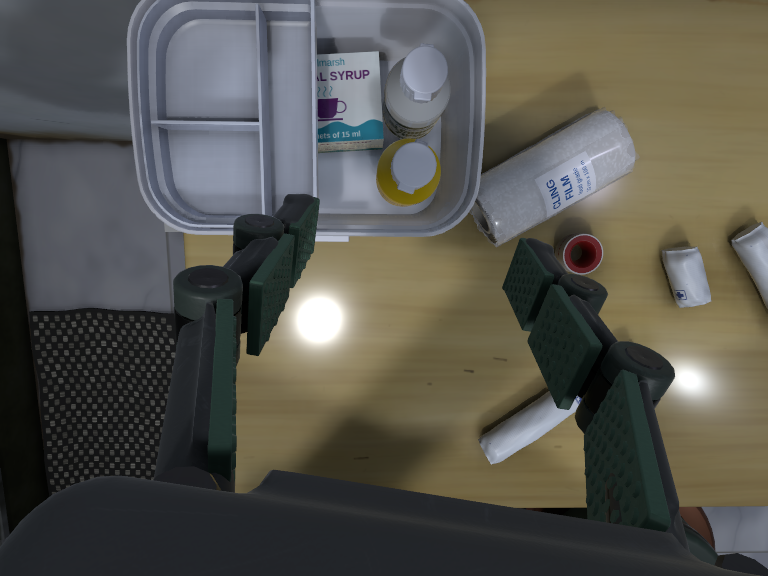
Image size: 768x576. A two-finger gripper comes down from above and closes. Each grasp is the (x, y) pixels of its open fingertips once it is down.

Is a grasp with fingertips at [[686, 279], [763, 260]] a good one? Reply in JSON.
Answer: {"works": false, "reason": "finger_hits_object"}

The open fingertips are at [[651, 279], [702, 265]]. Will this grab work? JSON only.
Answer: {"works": true}

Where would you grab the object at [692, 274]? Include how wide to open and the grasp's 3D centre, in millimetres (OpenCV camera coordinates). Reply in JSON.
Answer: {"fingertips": [[643, 305], [713, 244]], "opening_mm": 75, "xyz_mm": [249, -11, 375]}

